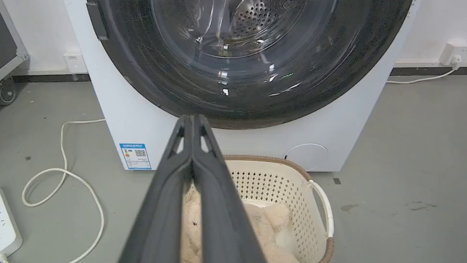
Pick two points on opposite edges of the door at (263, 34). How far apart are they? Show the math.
True span ≈ 48.0 cm
Edges: (96, 34), (396, 34)
Span in the image = 396 - 96 = 300 px
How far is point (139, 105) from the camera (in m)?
0.533
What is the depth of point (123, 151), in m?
0.640
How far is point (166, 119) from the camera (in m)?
0.556
